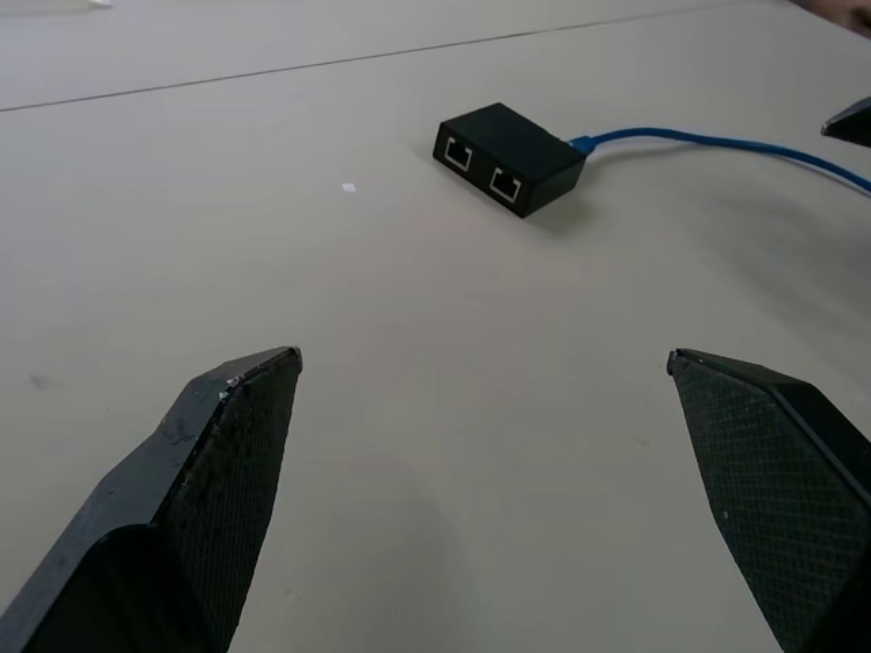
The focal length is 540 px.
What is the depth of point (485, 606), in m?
0.12
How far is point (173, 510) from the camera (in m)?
0.06
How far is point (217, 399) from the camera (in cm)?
7.1
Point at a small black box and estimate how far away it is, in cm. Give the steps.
Pixel: (491, 146)
Edge pixels: (448, 120), (564, 192)
Size in the image = √((564 − 448)² + (192 − 120)²) = 137 px
Actual size ≈ 6.2 cm
Depth = focal length × actual size / size in the image = 540 × 6.2 / 137 = 24.4 cm
